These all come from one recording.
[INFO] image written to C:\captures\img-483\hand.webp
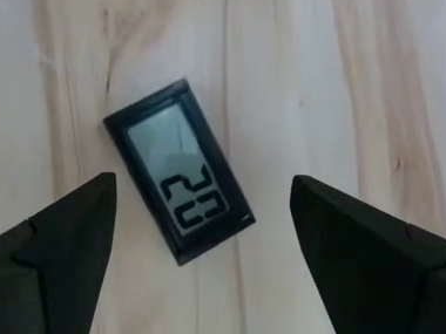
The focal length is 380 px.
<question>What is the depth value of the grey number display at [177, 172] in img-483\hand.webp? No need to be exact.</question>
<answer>around 15 centimetres</answer>
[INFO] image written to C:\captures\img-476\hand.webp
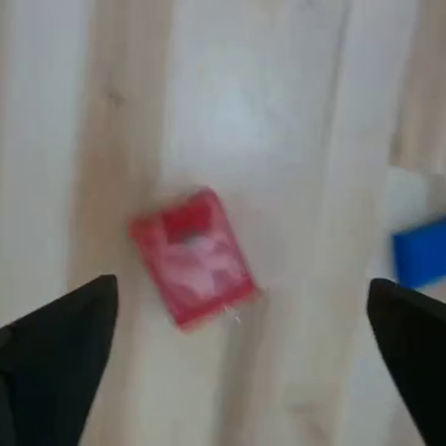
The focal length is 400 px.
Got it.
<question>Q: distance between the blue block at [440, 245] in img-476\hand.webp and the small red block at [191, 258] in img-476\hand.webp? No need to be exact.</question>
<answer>around 16 centimetres</answer>
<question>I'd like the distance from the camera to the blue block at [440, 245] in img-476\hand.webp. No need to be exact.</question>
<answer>around 24 centimetres</answer>
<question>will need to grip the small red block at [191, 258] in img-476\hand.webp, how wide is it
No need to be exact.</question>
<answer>around 4 centimetres</answer>
